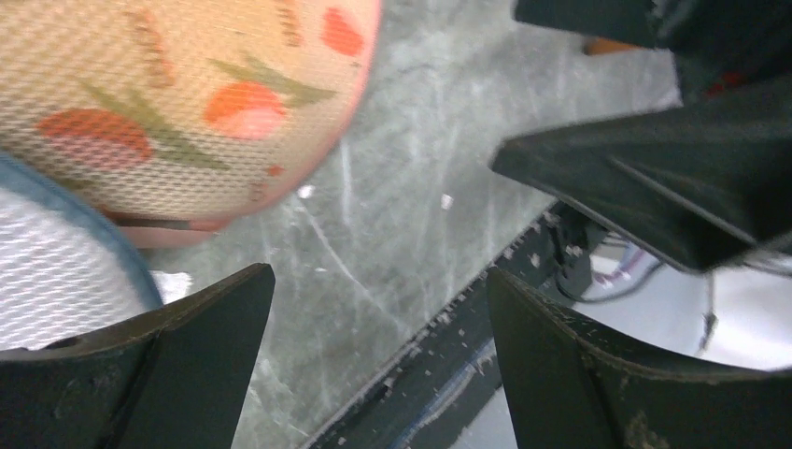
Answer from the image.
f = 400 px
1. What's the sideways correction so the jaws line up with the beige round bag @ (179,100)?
Maybe 6.5 centimetres to the left.
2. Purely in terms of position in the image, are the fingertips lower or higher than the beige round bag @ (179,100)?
The fingertips are lower in the image.
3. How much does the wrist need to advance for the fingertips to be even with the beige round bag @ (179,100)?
Close to 3.5 centimetres.
